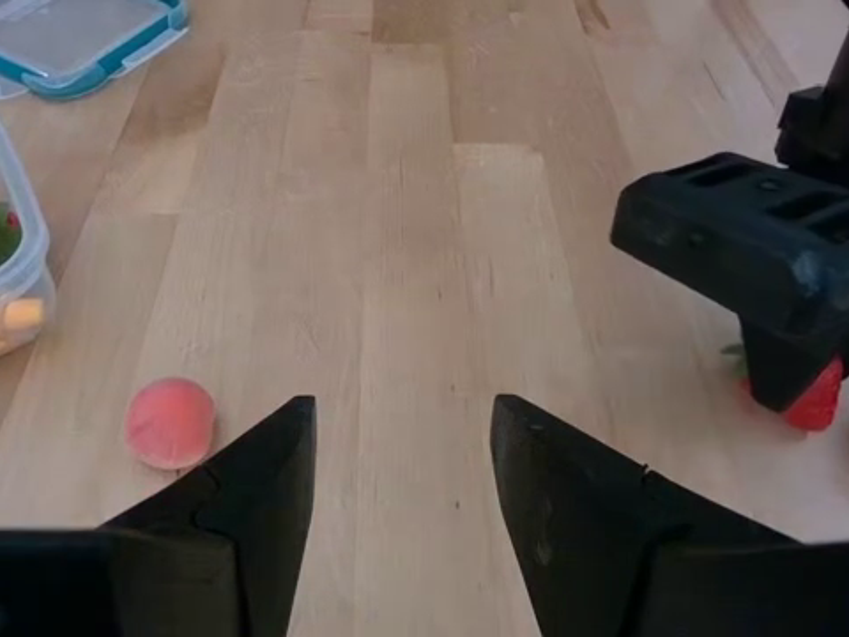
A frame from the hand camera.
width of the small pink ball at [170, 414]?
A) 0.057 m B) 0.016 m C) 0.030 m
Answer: C
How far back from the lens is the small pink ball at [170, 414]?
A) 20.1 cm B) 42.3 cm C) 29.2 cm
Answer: A
